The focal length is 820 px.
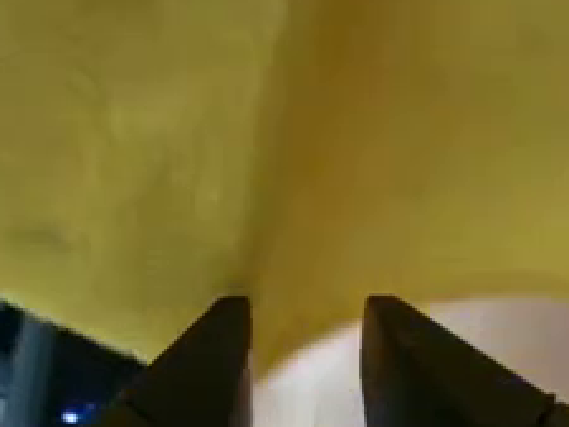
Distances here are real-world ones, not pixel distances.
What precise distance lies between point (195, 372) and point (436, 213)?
0.073 m

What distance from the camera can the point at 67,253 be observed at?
12.2 centimetres

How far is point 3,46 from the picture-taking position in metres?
0.116

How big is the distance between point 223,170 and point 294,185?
0.043 ft

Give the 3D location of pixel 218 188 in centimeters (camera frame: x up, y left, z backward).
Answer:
(0.4, 1.0, -12.4)

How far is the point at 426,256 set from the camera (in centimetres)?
14.4

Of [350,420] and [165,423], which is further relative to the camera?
[350,420]

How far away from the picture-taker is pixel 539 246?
0.149 m

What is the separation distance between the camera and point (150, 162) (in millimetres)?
122

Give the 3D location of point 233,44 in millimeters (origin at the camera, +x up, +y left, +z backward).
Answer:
(26, 8, -123)

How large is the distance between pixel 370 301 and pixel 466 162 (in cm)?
4.8

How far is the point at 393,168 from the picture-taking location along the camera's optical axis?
14.1cm

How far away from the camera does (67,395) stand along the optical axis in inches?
109.57

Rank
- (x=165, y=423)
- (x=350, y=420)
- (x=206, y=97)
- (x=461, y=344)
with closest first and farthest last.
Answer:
(x=165, y=423) → (x=461, y=344) → (x=206, y=97) → (x=350, y=420)

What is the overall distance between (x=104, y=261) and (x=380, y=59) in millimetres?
56

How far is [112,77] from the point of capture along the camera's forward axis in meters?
0.120

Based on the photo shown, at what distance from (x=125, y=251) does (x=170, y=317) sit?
1.2cm

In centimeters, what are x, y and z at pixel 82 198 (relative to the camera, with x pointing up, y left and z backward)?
(0.2, 3.1, -12.1)

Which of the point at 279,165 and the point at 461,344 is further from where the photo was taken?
the point at 279,165

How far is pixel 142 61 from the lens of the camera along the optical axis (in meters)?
0.120

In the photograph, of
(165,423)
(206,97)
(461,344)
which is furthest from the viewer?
(206,97)

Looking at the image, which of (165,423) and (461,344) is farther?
(461,344)
